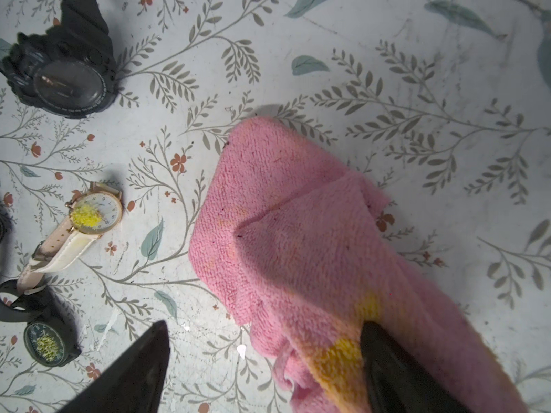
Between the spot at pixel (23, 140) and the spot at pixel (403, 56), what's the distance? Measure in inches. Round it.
The distance is about 12 in.
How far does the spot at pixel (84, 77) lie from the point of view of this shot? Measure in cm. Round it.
I'd estimate 15 cm.
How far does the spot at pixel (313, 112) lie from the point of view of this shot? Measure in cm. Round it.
15 cm or so.
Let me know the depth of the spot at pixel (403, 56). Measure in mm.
About 135 mm from the camera.
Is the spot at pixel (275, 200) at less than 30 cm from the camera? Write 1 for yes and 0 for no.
1
